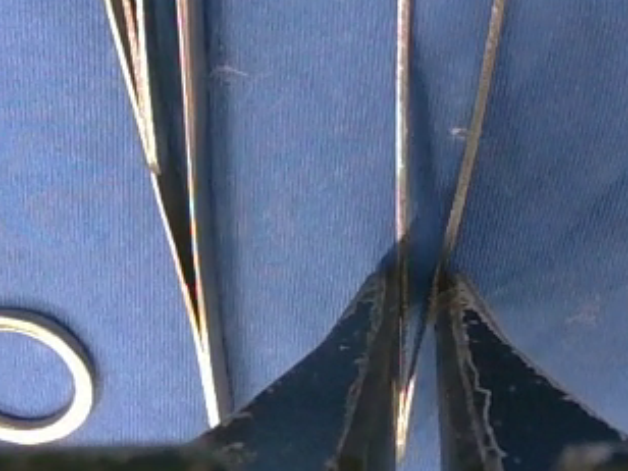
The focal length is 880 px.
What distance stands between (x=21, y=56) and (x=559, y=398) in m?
0.09

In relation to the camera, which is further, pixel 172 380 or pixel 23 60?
pixel 172 380

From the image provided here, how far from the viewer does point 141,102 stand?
13.0 centimetres

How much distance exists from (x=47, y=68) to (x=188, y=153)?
0.02 metres

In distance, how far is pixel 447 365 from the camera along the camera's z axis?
0.415 feet

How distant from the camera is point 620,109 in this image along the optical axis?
128mm

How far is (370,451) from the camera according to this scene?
92 mm

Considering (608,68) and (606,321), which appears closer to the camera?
(608,68)

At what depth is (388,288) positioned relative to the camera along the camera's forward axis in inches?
5.34

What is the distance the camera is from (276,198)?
5.51 inches

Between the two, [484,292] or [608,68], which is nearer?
[608,68]

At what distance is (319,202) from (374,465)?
0.05m

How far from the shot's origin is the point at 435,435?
16.1 cm

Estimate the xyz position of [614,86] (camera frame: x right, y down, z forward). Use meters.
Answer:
(0.045, -0.022, 0.126)

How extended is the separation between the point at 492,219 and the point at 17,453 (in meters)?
0.11

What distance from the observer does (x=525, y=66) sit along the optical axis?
12.6 centimetres

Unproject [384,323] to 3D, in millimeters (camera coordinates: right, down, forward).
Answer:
(10, 11, 117)

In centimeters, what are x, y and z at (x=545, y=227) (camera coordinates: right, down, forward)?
(3.7, -0.1, 13.9)

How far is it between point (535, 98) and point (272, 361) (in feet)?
0.21

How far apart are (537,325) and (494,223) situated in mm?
22

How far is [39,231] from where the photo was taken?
0.15 metres
